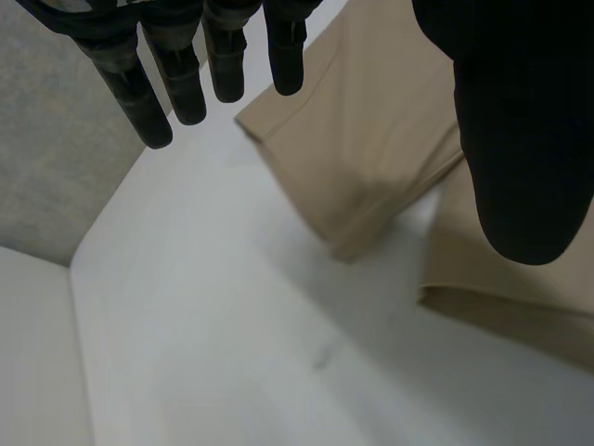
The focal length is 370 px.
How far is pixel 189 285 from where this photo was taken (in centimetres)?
38.4

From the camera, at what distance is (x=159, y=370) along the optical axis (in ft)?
1.18

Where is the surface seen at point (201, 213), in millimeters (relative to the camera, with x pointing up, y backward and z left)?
(15, -434, 114)

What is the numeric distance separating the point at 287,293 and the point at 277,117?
0.21 meters

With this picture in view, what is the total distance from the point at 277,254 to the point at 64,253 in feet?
1.80

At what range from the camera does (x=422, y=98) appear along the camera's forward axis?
0.29m

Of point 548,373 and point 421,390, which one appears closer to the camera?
point 548,373

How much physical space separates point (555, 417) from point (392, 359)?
0.266ft

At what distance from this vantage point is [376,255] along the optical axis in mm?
253

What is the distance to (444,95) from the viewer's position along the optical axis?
0.904 feet

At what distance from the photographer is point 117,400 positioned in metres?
0.38

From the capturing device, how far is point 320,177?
32.3 cm

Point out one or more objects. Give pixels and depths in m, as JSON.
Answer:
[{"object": "leg hem", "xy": [371, 157], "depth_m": 0.295}]

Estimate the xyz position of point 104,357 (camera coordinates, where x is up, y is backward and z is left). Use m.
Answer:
(-0.160, -0.442, 0.236)

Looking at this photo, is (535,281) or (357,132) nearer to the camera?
(535,281)

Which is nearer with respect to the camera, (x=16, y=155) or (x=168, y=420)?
(x=168, y=420)

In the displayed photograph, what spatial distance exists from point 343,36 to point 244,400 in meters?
0.37

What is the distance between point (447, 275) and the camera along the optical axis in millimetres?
190
